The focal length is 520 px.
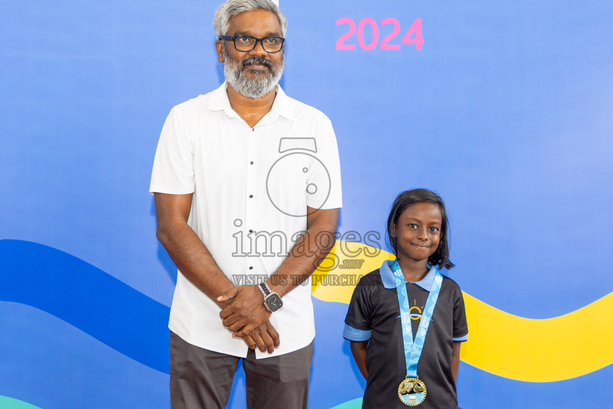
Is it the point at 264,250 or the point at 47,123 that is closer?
the point at 264,250

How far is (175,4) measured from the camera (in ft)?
7.74

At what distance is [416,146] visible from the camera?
2408mm

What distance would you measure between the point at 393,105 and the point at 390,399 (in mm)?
1298

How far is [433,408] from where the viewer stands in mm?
1753

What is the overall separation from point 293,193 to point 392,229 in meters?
0.48

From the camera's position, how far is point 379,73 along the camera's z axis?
2399 mm

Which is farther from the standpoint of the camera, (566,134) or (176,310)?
(566,134)

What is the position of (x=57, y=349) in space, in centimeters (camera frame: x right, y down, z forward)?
(-112, 66, 233)

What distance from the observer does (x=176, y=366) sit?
1674 millimetres

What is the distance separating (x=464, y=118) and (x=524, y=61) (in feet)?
1.27

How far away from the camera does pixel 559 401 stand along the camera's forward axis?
2.41 metres

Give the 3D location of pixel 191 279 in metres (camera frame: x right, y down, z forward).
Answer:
(-0.37, 0.24, 1.64)

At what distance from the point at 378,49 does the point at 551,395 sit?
1.79 m

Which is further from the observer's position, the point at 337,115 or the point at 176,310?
the point at 337,115

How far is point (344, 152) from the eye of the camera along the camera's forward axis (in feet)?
7.86

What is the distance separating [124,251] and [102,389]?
2.08ft

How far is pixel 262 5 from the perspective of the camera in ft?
5.61

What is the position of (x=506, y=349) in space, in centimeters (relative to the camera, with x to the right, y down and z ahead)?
(93, 67, 240)

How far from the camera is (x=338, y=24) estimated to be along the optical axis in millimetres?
2379

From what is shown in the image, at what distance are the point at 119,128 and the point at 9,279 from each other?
0.83 meters
